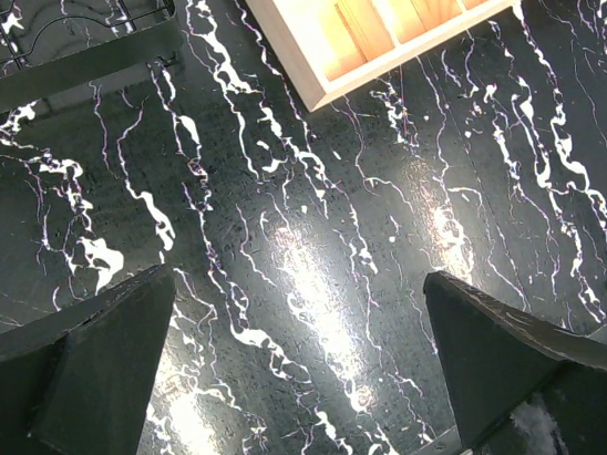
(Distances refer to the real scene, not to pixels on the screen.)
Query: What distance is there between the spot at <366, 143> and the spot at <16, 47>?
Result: ~304 mm
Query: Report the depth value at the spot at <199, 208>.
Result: ~371 mm
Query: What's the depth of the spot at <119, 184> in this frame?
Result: ~356 mm
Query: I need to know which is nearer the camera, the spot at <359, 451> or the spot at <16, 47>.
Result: the spot at <16, 47>
